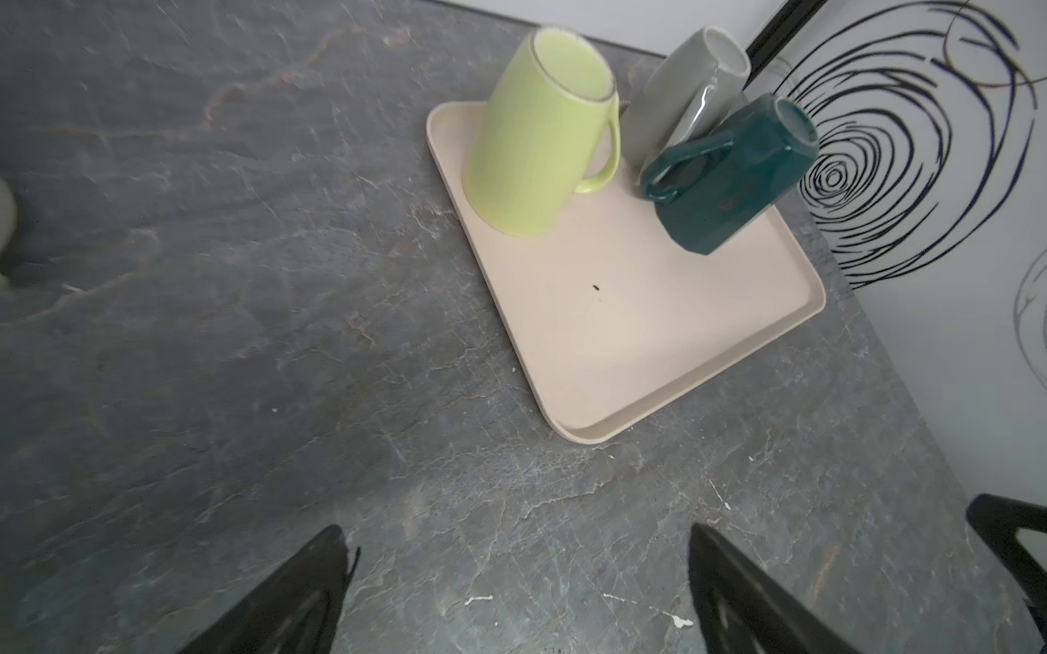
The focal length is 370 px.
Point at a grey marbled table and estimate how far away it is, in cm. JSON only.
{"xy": [226, 340], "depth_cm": 19.3}
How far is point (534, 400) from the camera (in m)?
0.246
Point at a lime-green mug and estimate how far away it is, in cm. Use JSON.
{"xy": [538, 146], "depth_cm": 22.2}
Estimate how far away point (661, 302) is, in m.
0.321
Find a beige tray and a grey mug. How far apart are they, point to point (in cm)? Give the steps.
Beige tray: at (651, 340), depth ≈ 30.1 cm
Grey mug: at (679, 85), depth ≈ 30.8 cm
Offset across the image ≈ 20.3 cm
Depth offset = 30.8 − 30.1 = 0.7 cm
Total distance = √(offset across the image² + depth offset²) = √(20.3² + 0.7²) = 20.3 cm
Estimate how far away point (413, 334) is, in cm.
23.1
